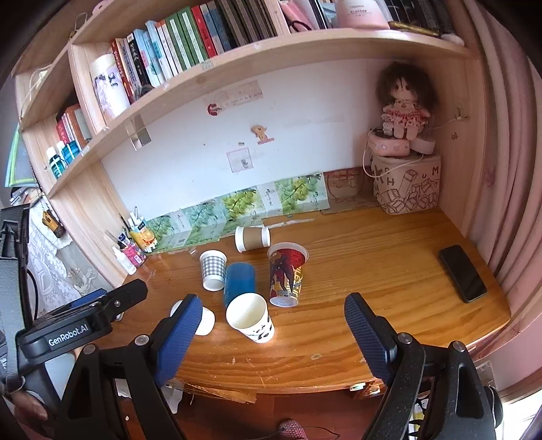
**Say which is more distant from the camera: the spot at pixel (269, 319) or the spot at pixel (284, 259).**
The spot at pixel (284, 259)

**depth of the spot at pixel (271, 197)
A rough figure will do.**
68 cm

**The spot at pixel (349, 305) to the spot at pixel (317, 296), how far? A rough figure will do.**
32 cm

**How far does the spot at pixel (317, 296) lie from the point of view of this shot? A rough figure will do.**
41 cm

**Of the spot at pixel (342, 398) and the spot at pixel (349, 305), which has the smaller depth?**
The spot at pixel (349, 305)

